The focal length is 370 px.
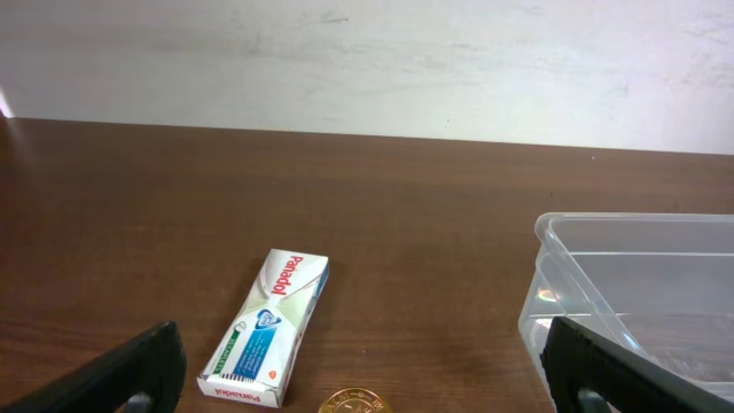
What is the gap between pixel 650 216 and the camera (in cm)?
26.4

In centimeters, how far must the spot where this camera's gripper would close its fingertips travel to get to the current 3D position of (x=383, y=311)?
21.6

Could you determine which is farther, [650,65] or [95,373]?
[650,65]

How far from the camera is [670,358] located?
0.281m

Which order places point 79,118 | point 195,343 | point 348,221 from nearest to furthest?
point 195,343 → point 348,221 → point 79,118

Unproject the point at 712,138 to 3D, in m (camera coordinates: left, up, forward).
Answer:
(-0.579, 0.117, 0.619)

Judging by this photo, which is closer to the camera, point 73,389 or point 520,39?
point 73,389

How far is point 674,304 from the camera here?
31.8 cm

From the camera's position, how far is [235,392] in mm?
222

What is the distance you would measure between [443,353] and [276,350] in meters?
0.121

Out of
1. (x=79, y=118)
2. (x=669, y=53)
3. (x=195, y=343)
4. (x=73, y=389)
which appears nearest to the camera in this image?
(x=73, y=389)

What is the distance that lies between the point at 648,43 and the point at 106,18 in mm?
775

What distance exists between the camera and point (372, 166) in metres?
0.518

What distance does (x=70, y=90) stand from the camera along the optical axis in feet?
1.861

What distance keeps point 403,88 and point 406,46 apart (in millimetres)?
61

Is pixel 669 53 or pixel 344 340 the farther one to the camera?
pixel 669 53

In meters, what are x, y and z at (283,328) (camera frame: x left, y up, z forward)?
(0.056, -0.080, 0.246)

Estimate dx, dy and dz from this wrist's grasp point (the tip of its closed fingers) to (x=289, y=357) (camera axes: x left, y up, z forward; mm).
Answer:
(49, -61, 139)

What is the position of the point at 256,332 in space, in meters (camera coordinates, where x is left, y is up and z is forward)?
(0.073, -0.081, 0.242)

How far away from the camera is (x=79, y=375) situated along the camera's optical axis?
0.066m

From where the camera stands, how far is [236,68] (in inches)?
21.71

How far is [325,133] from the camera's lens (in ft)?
1.993

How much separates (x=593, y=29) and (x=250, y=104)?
20.38 inches

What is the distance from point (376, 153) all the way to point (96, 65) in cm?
43.7

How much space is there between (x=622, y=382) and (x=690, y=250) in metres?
0.292

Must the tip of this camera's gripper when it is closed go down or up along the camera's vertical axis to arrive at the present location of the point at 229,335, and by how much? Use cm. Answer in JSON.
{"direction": "down", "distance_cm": 5.0}

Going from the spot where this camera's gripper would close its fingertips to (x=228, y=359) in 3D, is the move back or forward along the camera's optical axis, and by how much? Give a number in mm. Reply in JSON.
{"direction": "forward", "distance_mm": 130}
